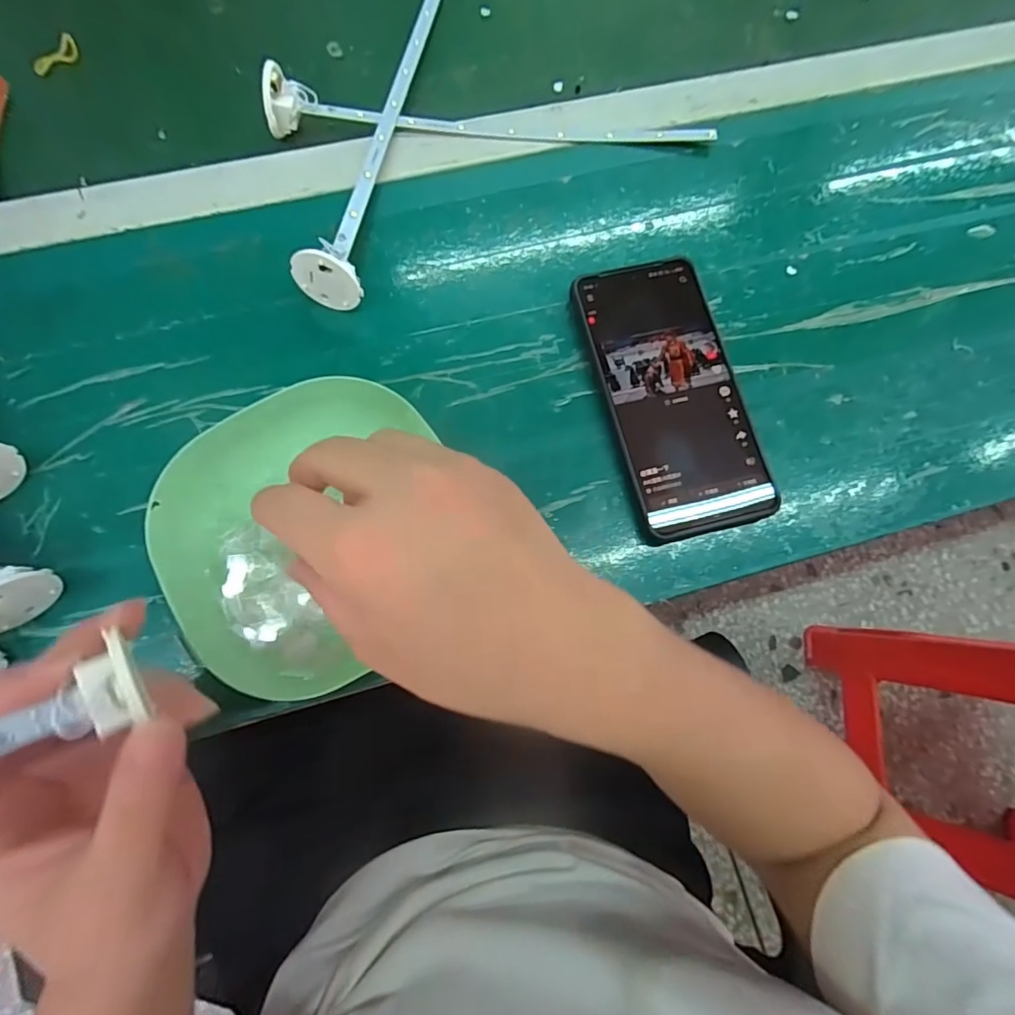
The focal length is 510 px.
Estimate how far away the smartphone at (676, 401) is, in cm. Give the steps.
Opposite edges: (636, 265), (716, 530)
True span across the view ≈ 15.9 cm
Apparent span = sqrt((716 - 636)^2 + (530 - 265)^2) = 277 px
Distance = focal length * true span / apparent span = 510 * 15.9 / 277 = 29.3 cm
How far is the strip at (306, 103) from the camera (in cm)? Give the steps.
Opposite edges: (262, 74), (714, 143)
True span across the view ≈ 30.0 cm
Apparent span = sqrt((714 - 262)^2 + (143 - 74)^2) = 457 px
Distance = focal length * true span / apparent span = 510 * 30.0 / 457 = 33.5 cm
